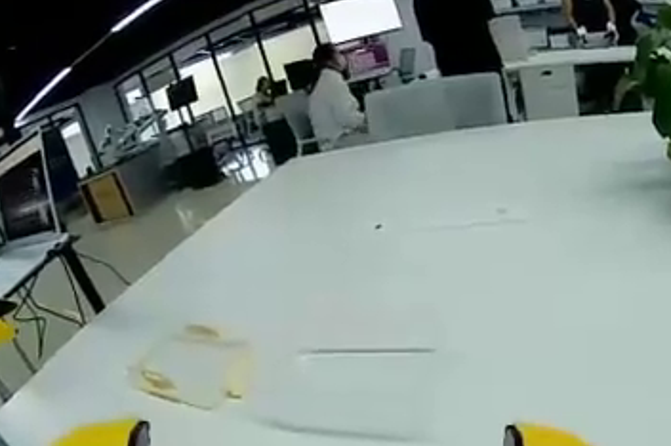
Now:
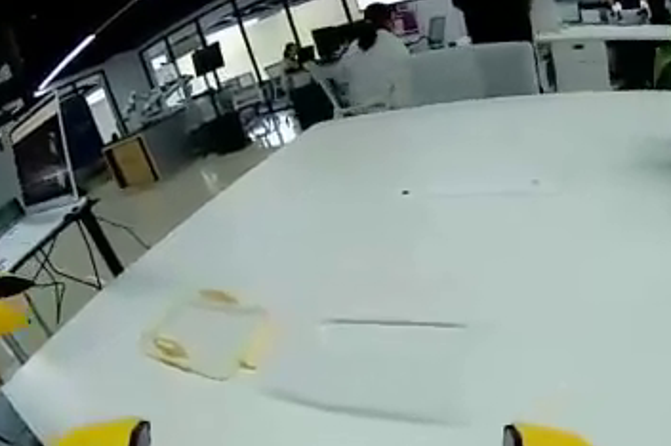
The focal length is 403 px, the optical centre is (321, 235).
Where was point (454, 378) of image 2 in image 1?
[430, 398]
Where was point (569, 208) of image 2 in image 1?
[536, 234]
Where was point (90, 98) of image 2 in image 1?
[65, 131]
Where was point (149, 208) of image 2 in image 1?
[124, 243]
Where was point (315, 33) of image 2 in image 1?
[287, 67]
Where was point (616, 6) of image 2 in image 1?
[581, 30]
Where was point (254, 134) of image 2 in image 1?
[227, 169]
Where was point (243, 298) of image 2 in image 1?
[225, 331]
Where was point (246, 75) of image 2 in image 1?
[219, 109]
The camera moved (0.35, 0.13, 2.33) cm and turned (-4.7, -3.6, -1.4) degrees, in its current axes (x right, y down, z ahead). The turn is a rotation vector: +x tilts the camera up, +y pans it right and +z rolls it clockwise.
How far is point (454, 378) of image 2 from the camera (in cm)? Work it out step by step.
In image 1: (430, 398)
Lens distortion: too large to triangulate
Depth by eye ≈ 30.8 cm
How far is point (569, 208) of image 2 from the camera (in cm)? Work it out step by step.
In image 1: (536, 234)
Lens distortion: too large to triangulate
Depth by eye ≈ 45.9 cm
